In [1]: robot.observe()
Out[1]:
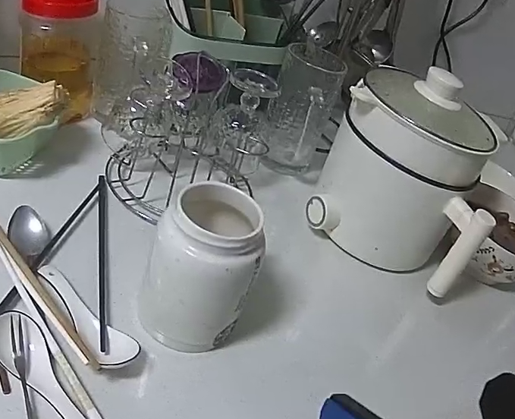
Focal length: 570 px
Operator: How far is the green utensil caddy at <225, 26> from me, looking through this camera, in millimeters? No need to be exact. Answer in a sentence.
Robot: The camera sees the green utensil caddy at <225, 26> at a depth of 711 millimeters.
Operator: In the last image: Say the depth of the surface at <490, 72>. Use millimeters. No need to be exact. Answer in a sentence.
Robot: The surface at <490, 72> lies at roughly 1041 millimeters from the camera.
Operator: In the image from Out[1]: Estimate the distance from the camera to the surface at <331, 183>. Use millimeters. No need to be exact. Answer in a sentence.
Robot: The surface at <331, 183> sits 643 millimeters from the camera.
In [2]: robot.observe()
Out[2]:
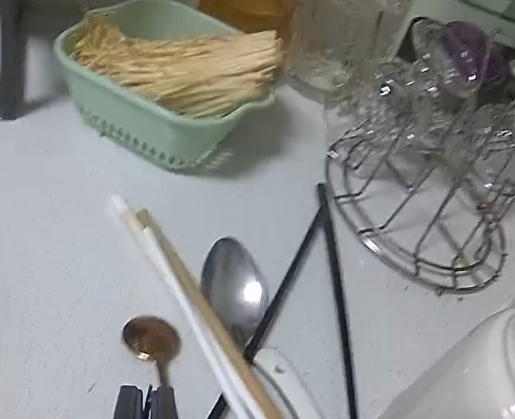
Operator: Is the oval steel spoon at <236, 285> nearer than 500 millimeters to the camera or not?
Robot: Yes.
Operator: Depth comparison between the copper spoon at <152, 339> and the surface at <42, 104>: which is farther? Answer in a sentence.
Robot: Comparing the surface at <42, 104> and the copper spoon at <152, 339>, the more distant object is the surface at <42, 104>.
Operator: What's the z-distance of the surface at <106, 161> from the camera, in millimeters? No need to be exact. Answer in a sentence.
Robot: The surface at <106, 161> lies at roughly 381 millimeters from the camera.
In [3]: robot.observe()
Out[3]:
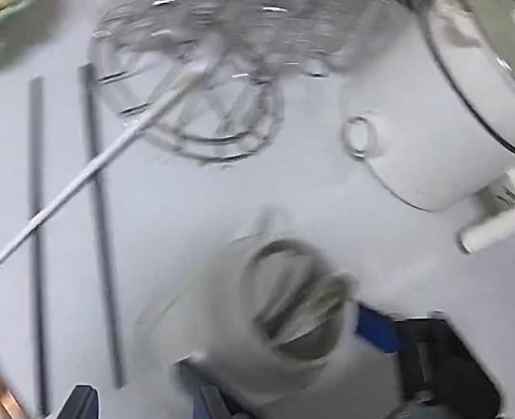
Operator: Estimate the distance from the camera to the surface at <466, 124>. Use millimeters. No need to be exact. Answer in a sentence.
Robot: The camera sees the surface at <466, 124> at a depth of 446 millimeters.
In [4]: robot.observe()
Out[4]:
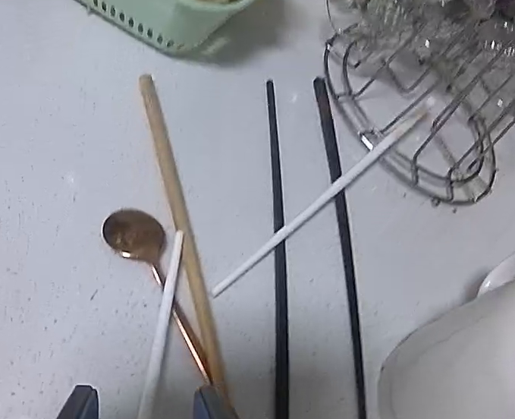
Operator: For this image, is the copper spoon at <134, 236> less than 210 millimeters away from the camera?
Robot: No.
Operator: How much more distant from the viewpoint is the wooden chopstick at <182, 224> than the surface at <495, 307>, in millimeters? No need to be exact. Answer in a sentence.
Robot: Taking the surface at <495, 307> as the reference, the wooden chopstick at <182, 224> is farther away by 49 millimeters.
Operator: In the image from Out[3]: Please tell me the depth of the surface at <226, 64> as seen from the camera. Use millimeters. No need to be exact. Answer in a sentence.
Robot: The z-distance from the camera to the surface at <226, 64> is 502 millimeters.
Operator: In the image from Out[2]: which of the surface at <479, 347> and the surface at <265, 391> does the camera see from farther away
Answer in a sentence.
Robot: Looking at the surface at <479, 347> and the surface at <265, 391>, the one further back is the surface at <265, 391>.
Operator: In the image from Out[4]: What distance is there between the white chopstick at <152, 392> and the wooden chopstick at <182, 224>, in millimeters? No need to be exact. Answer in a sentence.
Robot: A string stretched from the white chopstick at <152, 392> to the wooden chopstick at <182, 224> would measure 88 millimeters.
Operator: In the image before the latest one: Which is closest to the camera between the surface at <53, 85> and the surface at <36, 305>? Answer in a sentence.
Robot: Between the surface at <53, 85> and the surface at <36, 305>, the one closer to the camera is the surface at <36, 305>.
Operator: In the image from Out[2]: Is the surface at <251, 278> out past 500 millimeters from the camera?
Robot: No.
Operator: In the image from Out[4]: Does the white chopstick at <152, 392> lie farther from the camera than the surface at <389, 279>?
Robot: No.
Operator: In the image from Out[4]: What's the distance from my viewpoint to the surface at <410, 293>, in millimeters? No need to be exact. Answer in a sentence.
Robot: The distance from the camera to the surface at <410, 293> is 343 millimeters.
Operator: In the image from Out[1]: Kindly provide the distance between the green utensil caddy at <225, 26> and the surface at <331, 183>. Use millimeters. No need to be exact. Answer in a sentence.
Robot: The real-world distance between the green utensil caddy at <225, 26> and the surface at <331, 183> is approximately 246 millimeters.
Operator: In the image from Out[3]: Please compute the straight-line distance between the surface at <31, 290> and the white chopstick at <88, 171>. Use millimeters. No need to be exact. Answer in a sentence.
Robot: The real-world distance between the surface at <31, 290> and the white chopstick at <88, 171> is approximately 92 millimeters.
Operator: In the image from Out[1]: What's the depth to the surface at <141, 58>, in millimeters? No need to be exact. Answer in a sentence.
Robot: From where the picture was taken, the surface at <141, 58> is about 635 millimeters away.
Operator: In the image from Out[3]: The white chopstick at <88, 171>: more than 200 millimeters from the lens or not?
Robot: Yes.
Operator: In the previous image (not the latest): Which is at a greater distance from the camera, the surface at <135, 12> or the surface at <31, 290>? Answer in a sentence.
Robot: Checking the surface at <135, 12> against the surface at <31, 290>, the farther from the camera turns out to be the surface at <135, 12>.
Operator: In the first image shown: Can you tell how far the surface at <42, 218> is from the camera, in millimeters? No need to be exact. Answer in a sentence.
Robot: The surface at <42, 218> has a depth from the camera of 538 millimeters.
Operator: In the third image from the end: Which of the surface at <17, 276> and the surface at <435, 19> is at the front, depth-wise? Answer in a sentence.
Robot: Between the surface at <435, 19> and the surface at <17, 276>, the nearer to the camera turns out to be the surface at <17, 276>.
